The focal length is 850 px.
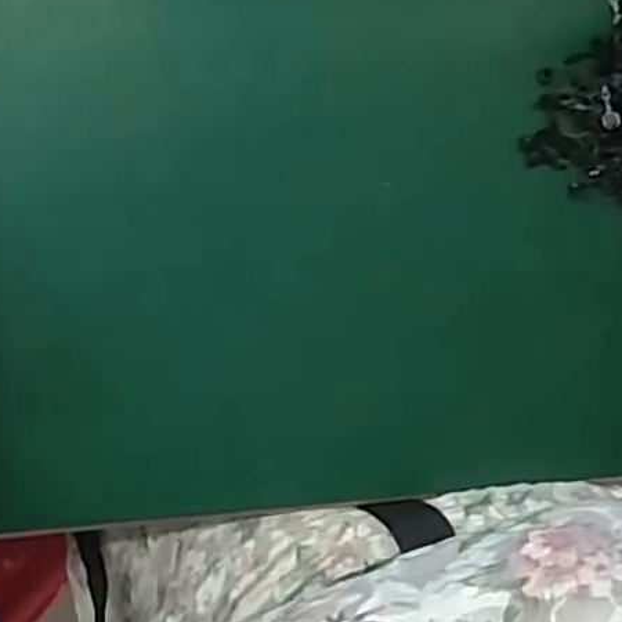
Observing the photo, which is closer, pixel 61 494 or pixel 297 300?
pixel 61 494

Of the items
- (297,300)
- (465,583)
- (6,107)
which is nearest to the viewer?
(465,583)

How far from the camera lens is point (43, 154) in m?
0.385

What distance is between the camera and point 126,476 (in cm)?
42.8

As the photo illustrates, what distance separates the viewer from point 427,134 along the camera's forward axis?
17.85 inches

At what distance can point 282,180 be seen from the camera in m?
0.454

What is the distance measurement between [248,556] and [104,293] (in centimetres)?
14.2

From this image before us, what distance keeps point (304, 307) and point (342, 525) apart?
0.135m

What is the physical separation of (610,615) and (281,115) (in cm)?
30.2

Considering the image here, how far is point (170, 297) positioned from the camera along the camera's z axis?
1.440ft

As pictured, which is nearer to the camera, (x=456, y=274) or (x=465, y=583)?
(x=465, y=583)

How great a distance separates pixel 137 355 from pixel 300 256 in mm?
100

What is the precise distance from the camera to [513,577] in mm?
238

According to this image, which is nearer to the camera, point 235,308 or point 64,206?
point 64,206

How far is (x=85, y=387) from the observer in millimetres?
420

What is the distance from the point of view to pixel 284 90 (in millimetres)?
439

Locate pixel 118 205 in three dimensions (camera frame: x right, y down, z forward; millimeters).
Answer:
(-93, -52, 414)

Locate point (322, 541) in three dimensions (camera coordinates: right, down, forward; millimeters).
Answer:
(6, 94, 365)

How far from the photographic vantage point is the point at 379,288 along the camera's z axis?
1.536 feet

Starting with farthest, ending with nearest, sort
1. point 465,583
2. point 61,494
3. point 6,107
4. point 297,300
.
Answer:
point 297,300 > point 61,494 > point 6,107 > point 465,583

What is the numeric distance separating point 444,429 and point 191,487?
0.446 feet

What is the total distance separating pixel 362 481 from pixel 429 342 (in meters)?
0.082

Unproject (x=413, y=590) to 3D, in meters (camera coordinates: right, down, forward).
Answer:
(0.030, 0.078, 0.248)
